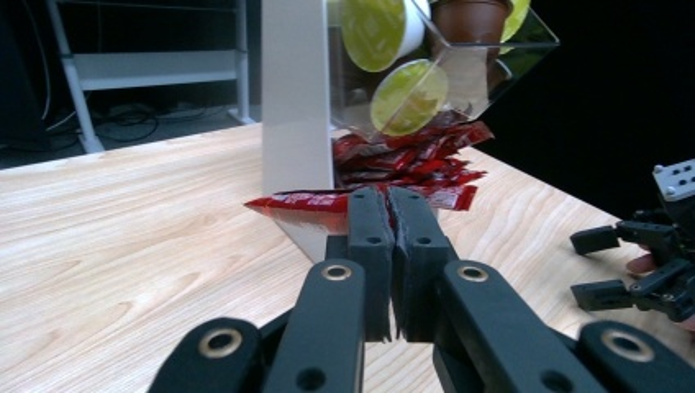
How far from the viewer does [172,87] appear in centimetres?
220.5

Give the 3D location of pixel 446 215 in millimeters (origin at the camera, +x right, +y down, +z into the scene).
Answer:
(114, 21, 410)

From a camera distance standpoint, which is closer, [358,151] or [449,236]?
[358,151]

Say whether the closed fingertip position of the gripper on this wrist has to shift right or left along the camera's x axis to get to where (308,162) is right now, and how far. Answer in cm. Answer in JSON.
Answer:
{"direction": "left", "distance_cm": 4.0}

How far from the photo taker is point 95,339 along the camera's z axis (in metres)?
0.231

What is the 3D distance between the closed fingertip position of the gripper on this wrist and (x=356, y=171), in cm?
15.5

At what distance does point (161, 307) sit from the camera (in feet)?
0.847

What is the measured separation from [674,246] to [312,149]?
1.054 ft

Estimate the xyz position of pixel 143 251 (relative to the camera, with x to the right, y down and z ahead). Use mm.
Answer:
(-173, 46, 299)

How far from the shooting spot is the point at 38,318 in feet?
0.777

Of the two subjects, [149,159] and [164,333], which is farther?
[149,159]

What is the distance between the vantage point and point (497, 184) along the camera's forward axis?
49.1cm

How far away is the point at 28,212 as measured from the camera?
1.033 feet

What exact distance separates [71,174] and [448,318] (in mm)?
431

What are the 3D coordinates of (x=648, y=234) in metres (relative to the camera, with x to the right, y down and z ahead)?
(0.283, 0.036, 0.333)

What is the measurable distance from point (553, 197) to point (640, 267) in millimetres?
148

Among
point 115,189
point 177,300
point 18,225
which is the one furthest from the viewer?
point 115,189

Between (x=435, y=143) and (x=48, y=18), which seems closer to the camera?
(x=435, y=143)

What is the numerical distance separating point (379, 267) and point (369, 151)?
0.608 feet

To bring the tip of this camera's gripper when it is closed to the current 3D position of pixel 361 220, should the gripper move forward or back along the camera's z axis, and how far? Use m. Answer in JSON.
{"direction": "back", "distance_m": 0.022}

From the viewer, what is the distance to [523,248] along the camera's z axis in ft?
1.243

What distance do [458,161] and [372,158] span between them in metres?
0.089

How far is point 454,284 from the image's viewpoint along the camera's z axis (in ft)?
0.225

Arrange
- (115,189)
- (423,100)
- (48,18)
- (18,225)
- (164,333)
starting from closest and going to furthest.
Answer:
(423,100) < (164,333) < (18,225) < (115,189) < (48,18)

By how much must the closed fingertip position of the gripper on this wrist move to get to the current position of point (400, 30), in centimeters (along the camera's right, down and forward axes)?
(1.8, -9.4, 7.1)

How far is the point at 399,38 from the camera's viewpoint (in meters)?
0.187

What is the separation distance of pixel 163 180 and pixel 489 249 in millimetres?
354
